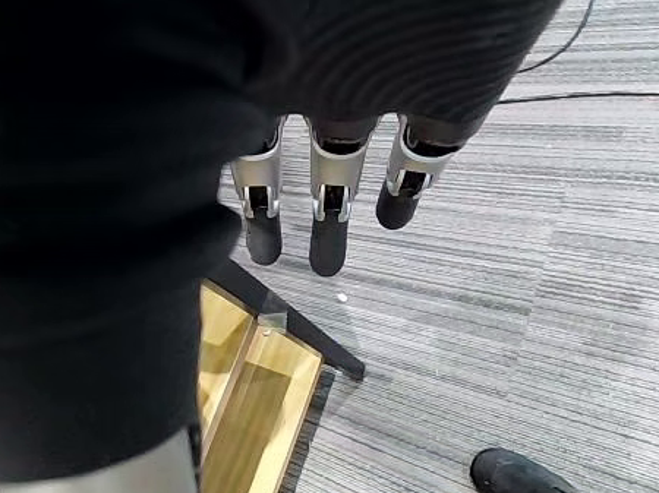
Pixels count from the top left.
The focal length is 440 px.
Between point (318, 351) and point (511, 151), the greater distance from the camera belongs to point (511, 151).
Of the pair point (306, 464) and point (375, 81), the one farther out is point (306, 464).
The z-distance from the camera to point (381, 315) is 65 cm.
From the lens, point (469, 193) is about 69 cm away.
